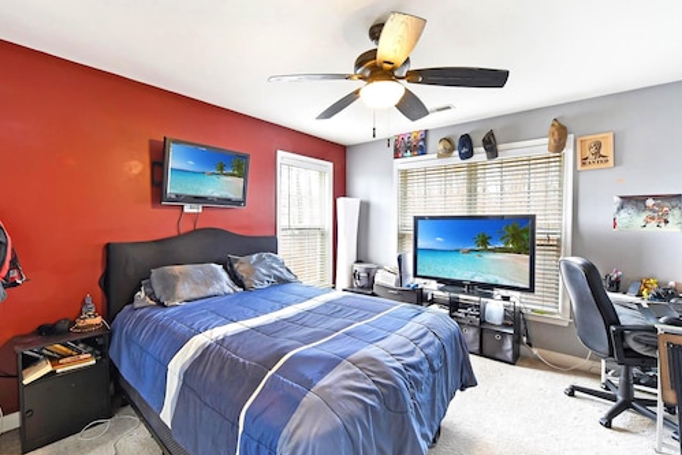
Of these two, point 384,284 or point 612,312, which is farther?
point 384,284

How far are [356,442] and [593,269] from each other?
197 centimetres

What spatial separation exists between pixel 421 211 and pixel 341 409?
3.21 m

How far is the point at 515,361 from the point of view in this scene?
125 inches

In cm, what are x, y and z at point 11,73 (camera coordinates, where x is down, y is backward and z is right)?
(-99, -199, -212)

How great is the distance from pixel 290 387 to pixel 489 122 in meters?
3.38

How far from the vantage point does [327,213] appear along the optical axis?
4.47 m

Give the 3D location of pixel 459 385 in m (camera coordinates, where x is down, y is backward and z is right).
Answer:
(0.97, -2.02, 0.72)

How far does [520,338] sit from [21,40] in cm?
456

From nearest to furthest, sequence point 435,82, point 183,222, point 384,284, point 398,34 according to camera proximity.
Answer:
point 398,34 → point 435,82 → point 183,222 → point 384,284

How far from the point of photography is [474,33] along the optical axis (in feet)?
6.43

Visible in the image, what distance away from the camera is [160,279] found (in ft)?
8.04

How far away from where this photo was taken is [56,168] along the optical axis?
2.18 m

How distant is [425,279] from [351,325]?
6.74ft

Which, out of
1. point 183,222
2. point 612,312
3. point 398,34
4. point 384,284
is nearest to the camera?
point 398,34

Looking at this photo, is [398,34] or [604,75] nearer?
[398,34]

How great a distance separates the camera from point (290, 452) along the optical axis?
105cm

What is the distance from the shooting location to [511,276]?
3.14 meters

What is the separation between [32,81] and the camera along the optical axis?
2.07m

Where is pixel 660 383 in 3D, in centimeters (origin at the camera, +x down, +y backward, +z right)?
(90, -197, 185)

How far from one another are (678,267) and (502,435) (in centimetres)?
200

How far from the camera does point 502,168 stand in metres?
3.49
